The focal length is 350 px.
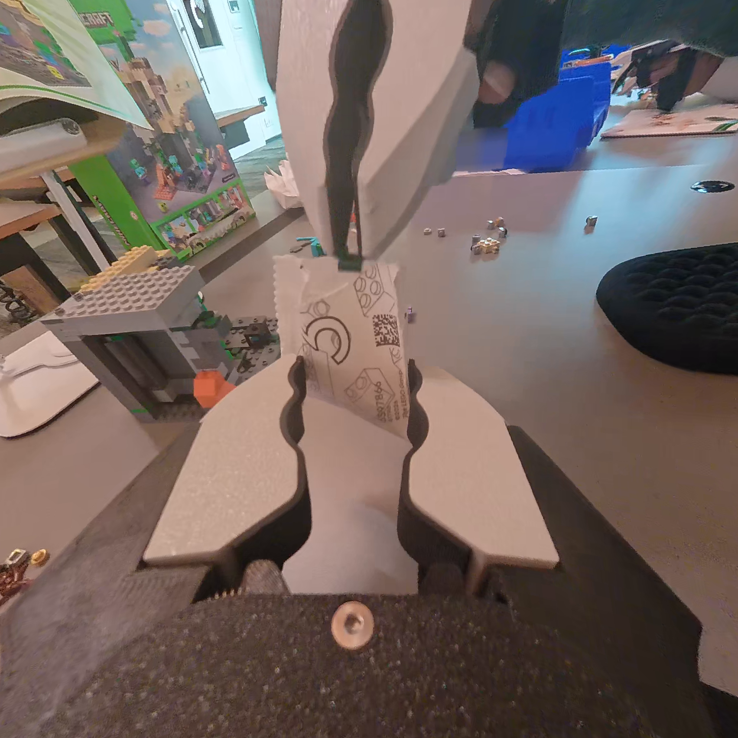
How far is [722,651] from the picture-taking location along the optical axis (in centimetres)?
12.4

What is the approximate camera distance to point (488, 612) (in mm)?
49

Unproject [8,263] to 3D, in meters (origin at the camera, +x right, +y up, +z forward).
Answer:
(-1.284, 0.367, 1.220)

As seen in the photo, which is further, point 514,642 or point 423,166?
point 423,166

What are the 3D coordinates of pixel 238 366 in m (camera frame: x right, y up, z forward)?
(-0.110, 0.001, 0.288)

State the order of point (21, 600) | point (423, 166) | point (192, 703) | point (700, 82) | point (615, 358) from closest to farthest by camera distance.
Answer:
point (192, 703) < point (423, 166) < point (21, 600) < point (615, 358) < point (700, 82)

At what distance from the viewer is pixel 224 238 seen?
1.829ft

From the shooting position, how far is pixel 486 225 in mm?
425

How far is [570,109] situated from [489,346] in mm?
439

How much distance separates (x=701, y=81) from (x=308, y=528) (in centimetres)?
93.7

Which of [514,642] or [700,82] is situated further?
[700,82]

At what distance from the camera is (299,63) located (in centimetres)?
11.2

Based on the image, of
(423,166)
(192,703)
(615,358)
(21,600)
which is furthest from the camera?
(615,358)

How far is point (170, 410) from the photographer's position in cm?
26.5

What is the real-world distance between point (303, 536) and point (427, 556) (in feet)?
0.089

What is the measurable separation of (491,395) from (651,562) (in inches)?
4.42

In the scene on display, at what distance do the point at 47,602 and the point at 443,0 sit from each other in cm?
15.2

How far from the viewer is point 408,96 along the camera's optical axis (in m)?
0.098

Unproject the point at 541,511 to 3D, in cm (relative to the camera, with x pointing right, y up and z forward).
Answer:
(3.4, -2.9, 7.0)

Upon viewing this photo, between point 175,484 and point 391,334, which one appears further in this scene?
point 391,334

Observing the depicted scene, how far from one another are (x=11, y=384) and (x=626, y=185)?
0.711m

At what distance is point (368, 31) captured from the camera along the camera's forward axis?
0.114m

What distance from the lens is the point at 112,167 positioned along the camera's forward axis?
41.9 centimetres
